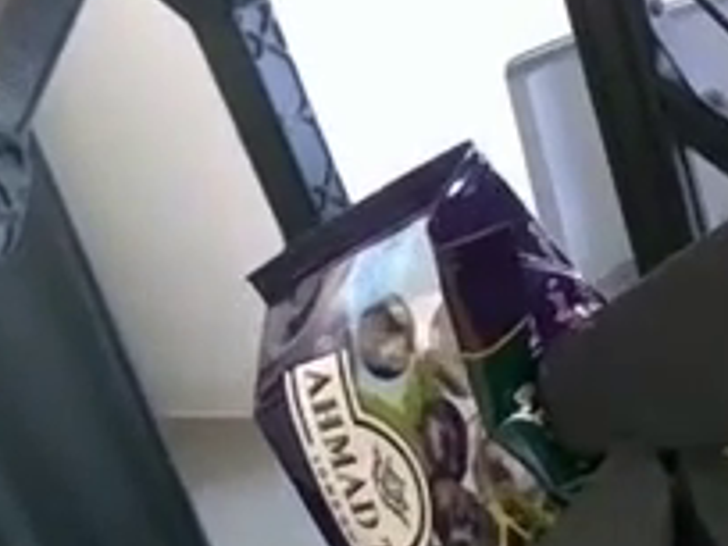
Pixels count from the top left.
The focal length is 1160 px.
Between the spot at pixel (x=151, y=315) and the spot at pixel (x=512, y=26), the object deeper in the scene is the spot at pixel (x=151, y=315).
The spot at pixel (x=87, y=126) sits 3.47 m from the camera.
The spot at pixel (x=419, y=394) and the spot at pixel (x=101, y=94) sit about 3.38 m from each other.
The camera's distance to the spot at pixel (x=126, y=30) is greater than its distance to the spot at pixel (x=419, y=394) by 3.13 m.
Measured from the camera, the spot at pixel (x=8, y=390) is 2.25 m away.
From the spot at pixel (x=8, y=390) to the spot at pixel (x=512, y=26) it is 1.23 m.
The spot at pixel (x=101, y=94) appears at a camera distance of 3.39 m.
